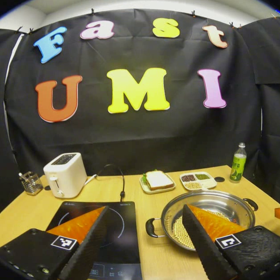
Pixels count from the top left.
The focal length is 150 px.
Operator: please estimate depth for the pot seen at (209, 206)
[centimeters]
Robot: The depth is 37.4 cm.
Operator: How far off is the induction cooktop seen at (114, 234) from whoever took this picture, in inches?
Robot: 11.3 in from the camera.
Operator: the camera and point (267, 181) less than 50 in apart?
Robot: yep
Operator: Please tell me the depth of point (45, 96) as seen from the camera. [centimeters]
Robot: Roughly 69.4 cm from the viewpoint.
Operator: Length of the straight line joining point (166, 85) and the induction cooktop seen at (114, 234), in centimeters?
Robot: Close to 81.9 cm.
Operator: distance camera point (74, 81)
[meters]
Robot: Point (74, 81) sits about 0.711 m away.
